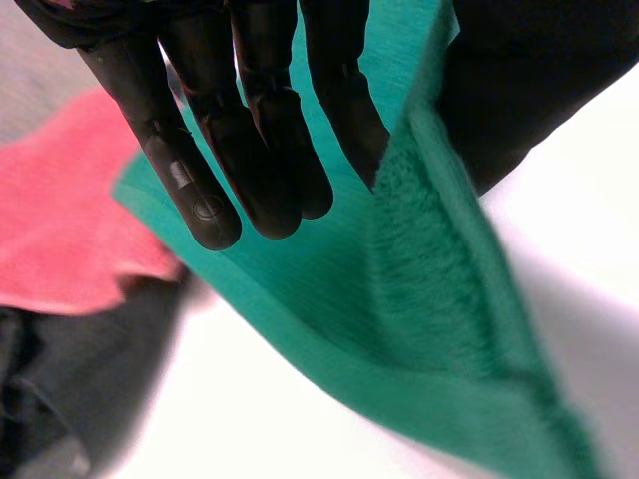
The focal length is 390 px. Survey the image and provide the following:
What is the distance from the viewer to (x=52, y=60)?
0.597m

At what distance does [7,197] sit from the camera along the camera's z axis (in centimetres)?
39.4

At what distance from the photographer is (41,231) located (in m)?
0.363

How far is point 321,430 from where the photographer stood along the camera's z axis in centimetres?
20.8

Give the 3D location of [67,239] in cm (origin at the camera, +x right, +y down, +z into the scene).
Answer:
(-22.3, -0.3, 34.3)

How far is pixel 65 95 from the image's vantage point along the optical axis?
2.037 feet

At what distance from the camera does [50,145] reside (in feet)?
1.357

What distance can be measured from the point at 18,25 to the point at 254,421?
2.193ft

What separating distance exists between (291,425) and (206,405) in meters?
0.060

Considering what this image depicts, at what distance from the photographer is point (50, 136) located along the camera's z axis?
1.375 feet

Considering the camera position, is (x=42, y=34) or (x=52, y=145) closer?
(x=52, y=145)

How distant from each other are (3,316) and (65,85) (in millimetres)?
462

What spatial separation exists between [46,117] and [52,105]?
0.070ft

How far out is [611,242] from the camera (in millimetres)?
210

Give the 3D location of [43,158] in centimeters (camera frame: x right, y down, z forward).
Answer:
(-29.2, -8.9, 40.9)

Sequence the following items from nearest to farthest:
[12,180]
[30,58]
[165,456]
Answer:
1. [165,456]
2. [12,180]
3. [30,58]

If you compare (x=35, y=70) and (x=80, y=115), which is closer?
(x=80, y=115)

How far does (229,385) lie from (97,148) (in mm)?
288

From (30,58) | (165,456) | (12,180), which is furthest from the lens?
(30,58)

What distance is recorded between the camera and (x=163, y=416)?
0.828 ft

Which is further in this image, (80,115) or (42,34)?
(42,34)

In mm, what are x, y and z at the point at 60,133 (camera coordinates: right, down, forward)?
(-278, -117, 415)

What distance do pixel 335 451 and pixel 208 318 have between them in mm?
123
